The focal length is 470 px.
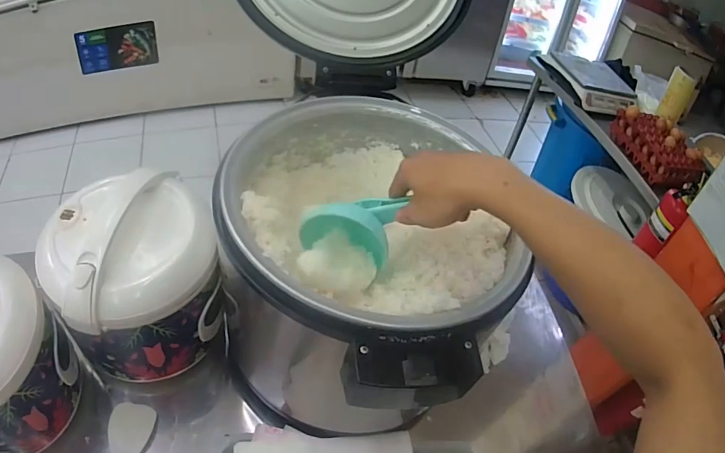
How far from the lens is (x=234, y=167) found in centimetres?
49.8

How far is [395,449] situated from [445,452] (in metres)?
0.088

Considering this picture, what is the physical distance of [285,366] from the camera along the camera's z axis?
0.575 metres

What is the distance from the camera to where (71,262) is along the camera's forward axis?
48.3 cm

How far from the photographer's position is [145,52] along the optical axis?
2.129 meters

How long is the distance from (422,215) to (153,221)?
356 millimetres

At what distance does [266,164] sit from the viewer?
0.587 m

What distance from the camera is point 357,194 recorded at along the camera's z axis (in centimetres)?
66.8

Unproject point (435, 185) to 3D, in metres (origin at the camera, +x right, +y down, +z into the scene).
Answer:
(0.063, -0.035, 0.393)

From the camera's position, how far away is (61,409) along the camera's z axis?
498 millimetres

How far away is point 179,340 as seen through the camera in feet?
1.819

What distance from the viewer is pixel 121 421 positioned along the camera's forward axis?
0.565m

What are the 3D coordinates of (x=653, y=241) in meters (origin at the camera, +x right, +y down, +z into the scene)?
(0.840, 0.018, 1.137)

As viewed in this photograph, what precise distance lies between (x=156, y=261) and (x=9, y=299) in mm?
199

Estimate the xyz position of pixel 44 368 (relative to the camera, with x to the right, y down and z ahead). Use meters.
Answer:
(-0.377, 0.169, 0.447)
